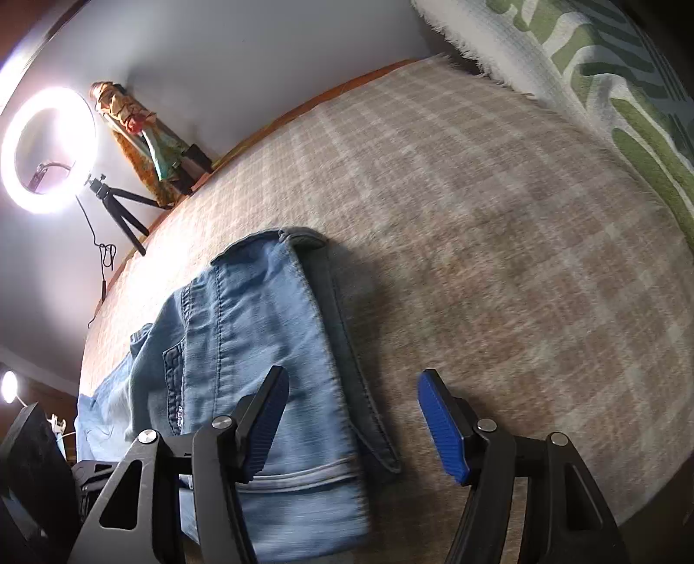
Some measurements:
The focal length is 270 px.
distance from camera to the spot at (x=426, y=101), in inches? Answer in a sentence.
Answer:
The camera is separated from the spot at (x=426, y=101) by 9.2 inches.
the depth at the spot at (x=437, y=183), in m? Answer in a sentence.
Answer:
In camera coordinates, the spot at (x=437, y=183) has a depth of 0.175 meters.
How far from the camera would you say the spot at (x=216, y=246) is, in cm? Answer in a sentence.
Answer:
From where the picture was taken, the spot at (x=216, y=246) is about 27.0 centimeters away.
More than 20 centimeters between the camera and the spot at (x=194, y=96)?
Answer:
Yep
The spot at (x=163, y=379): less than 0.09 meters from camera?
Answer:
Nope
